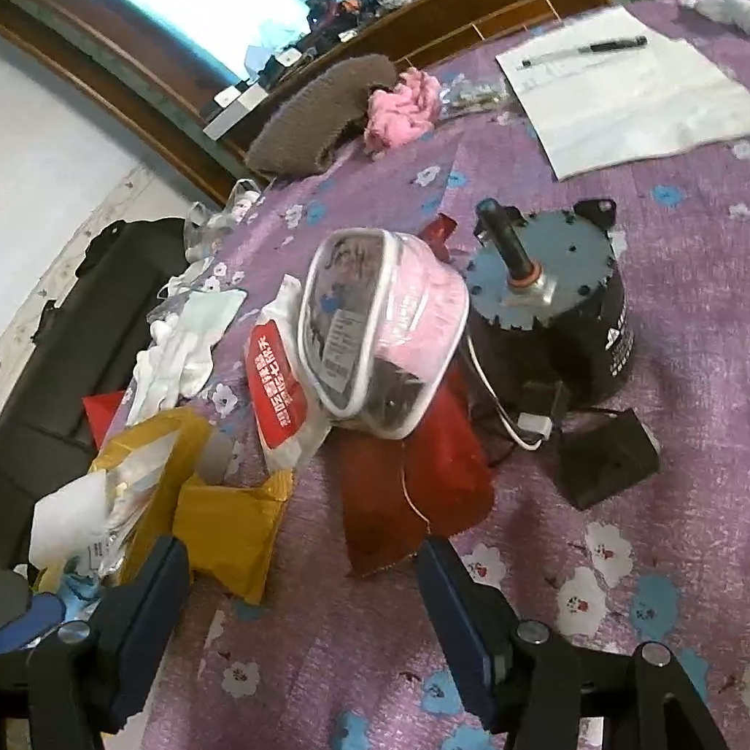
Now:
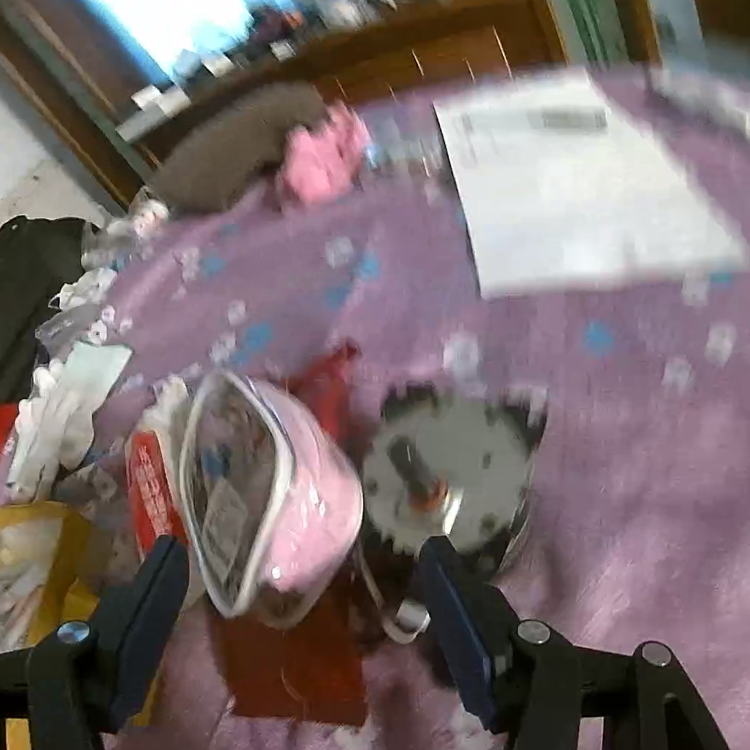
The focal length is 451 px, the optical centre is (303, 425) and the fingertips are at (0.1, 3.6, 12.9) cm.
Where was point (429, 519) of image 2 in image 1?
[530, 291]
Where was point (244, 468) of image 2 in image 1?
[356, 289]
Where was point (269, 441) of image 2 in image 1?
[376, 245]
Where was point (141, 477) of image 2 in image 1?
[261, 364]
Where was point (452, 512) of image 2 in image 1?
[550, 287]
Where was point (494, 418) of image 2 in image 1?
[572, 218]
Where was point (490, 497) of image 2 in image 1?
[581, 274]
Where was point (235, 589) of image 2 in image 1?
[350, 390]
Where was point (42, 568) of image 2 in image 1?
[158, 471]
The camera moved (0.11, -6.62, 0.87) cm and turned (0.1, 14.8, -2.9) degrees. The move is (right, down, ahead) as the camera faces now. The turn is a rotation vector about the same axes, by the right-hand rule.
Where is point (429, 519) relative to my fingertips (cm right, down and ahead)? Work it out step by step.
Same point in image 1: (530, 291)
Lens distortion: too large to triangulate
Depth by eye ≈ 13.1 cm
Right of the camera ≈ 3.8 cm
Down from the camera ≈ 2.8 cm
Offset = (right, down, depth) - fingertips = (3.8, 2.8, 13.1) - (0.1, 3.6, 12.9) = (3.7, -0.8, 0.2) cm
Between the fingers? maybe
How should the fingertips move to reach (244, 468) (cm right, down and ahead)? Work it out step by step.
Same point in image 1: (356, 289)
Lens distortion: small
With the camera's turn undone = (356, 289) rotated by (-0.1, -14.8, 2.9) degrees = (246, 290)
Shift in y = 290 - 468 = -178 px
Pixels from centre = 290 - 425 = -135 px
Depth = (focal length × move down - pixels from centre × move ahead) / shift = (451 × (-6.62) - (-135) × 0.87) / (-178) = (-2985.62 - (-117.45)) / (-178) = -2868.17 / (-178) = 16.1 cm
Right of the camera = (x - centre x) × depth / focal length = (244 - 303) × 16.1 / 451 = -2.1 cm
Down from the camera = (y - centre y) × depth / focal length = (468 - 425) × 16.1 / 451 = 1.5 cm
Offset = (right, down, depth) - fingertips = (-2.1, 1.5, 16.1) - (0.1, 3.6, 12.9) = (-2.2, -2.1, 3.2) cm
Between the fingers? no
